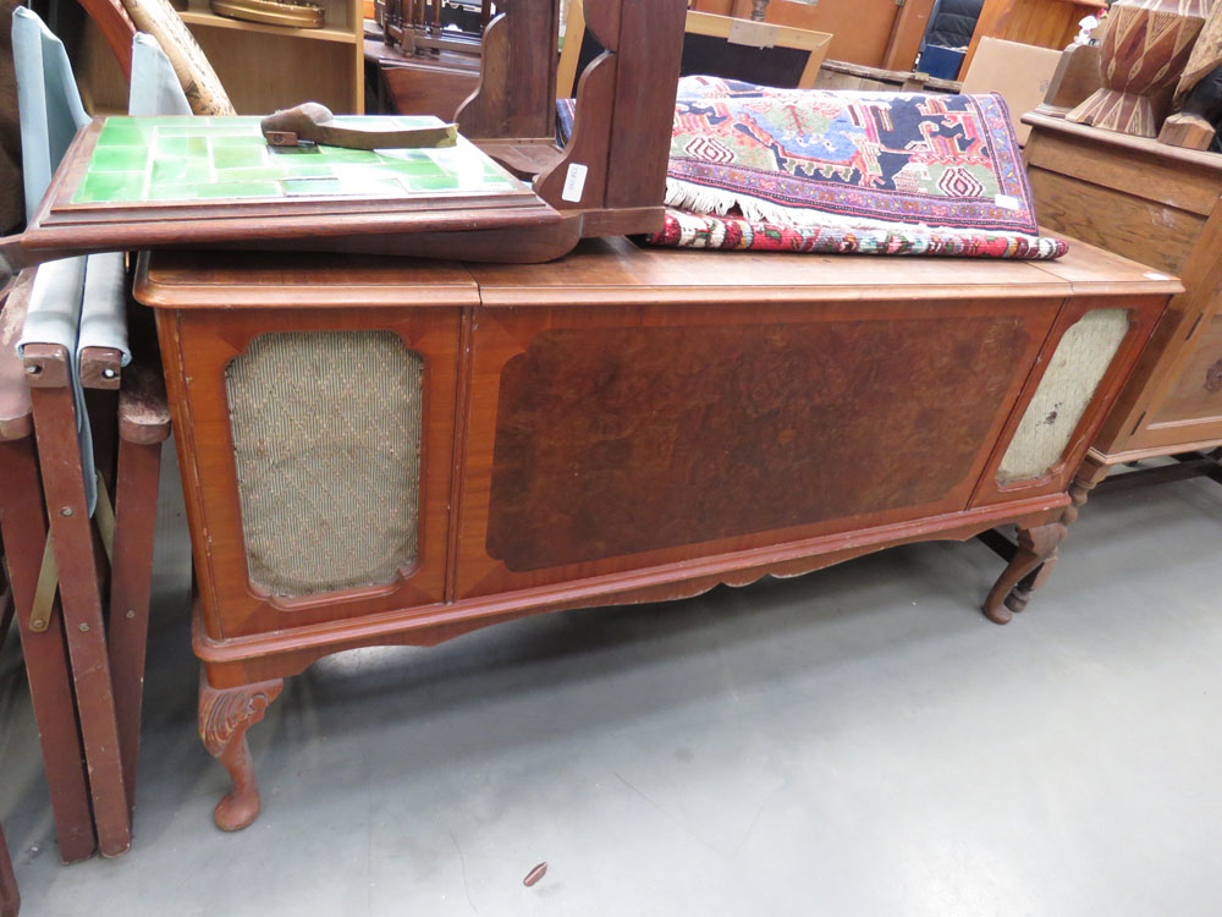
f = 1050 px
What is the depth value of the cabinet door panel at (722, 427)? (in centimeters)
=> approx. 146.4 centimeters
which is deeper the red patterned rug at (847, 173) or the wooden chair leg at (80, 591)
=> the red patterned rug
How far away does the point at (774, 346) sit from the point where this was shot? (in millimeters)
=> approx. 1424 millimeters
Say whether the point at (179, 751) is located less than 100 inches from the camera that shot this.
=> yes
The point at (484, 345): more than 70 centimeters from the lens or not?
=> yes
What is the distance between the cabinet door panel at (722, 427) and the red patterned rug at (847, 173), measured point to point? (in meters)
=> approx. 0.511 meters
